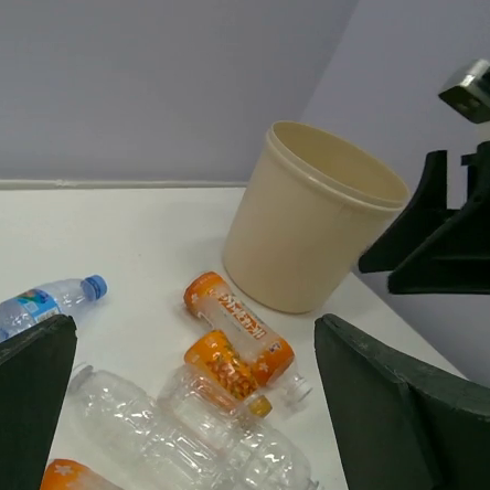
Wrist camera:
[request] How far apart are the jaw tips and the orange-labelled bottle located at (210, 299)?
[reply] The orange-labelled bottle located at (210, 299) is 44.5 centimetres away.
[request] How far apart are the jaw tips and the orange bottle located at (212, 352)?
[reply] The orange bottle located at (212, 352) is 37.1 centimetres away.
